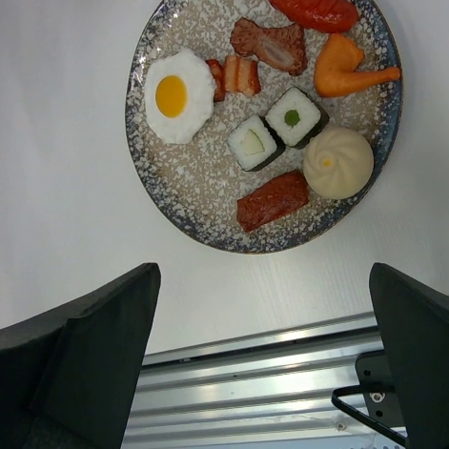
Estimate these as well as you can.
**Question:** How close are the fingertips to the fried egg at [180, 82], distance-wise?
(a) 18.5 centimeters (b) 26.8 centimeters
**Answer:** b

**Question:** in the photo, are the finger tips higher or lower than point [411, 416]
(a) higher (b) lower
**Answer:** a

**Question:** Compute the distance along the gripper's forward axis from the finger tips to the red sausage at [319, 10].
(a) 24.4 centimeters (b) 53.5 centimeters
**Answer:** a

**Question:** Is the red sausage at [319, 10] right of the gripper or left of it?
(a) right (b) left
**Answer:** a

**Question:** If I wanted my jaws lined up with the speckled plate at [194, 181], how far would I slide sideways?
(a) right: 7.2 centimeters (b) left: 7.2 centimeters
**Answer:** b

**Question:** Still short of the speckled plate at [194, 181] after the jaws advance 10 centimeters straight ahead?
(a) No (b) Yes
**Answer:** b

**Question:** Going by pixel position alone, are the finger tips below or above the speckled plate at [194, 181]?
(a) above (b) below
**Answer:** b

